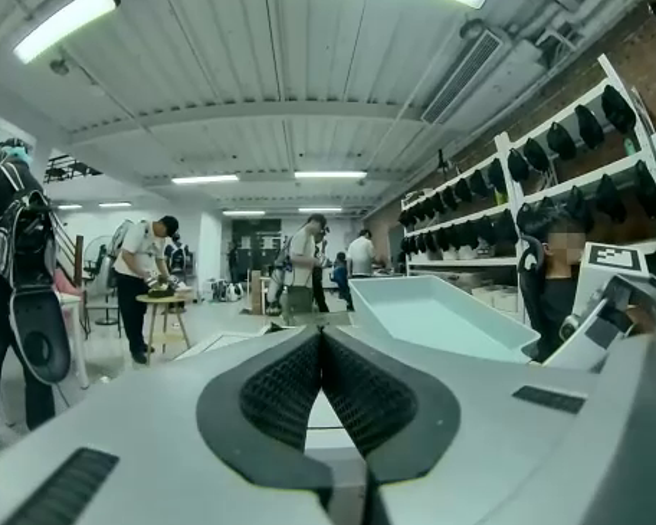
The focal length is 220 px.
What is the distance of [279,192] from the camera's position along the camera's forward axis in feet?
18.060

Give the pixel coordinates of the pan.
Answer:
(433, 314)

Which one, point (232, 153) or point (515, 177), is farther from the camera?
point (232, 153)

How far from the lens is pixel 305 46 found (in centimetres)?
144.4

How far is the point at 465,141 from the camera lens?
8.522 feet

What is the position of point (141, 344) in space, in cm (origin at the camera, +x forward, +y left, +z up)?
(210.8, 219.5, -108.3)

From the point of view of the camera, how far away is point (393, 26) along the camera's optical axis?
1206mm

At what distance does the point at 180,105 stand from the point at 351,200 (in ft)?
15.020

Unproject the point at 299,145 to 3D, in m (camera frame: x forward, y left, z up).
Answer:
(3.469, 0.494, 2.058)

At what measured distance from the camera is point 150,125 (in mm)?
2014

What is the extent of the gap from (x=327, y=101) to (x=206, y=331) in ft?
13.655

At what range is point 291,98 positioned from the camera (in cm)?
220.7

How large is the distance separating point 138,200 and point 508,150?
8104 millimetres

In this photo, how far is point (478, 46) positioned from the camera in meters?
1.131

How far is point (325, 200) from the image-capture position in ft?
18.998

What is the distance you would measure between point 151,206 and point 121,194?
102.3cm

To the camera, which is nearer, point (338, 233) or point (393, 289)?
point (393, 289)

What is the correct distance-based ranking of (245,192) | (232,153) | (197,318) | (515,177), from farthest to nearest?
(245,192), (197,318), (232,153), (515,177)
